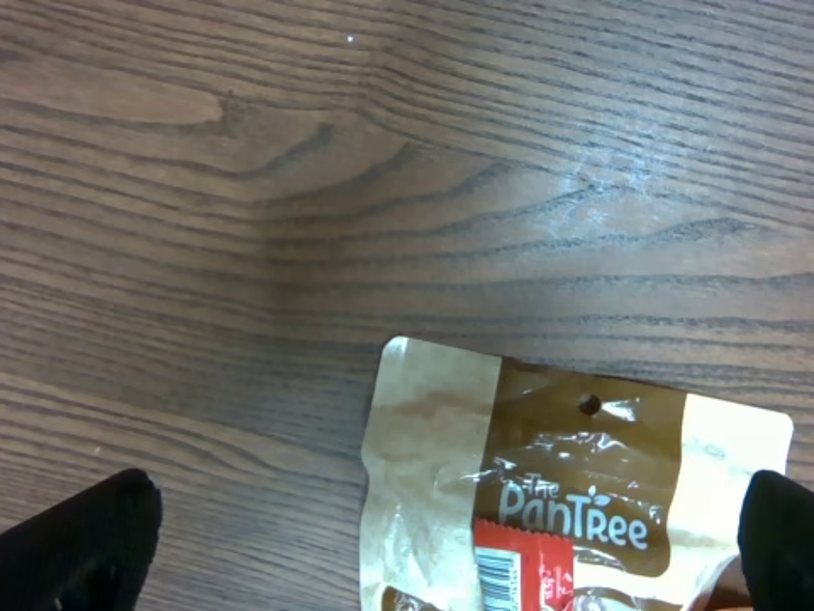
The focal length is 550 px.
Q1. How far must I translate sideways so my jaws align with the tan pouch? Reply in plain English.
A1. Roughly 0.06m right.

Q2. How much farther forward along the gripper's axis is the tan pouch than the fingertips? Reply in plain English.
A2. 0.08m forward.

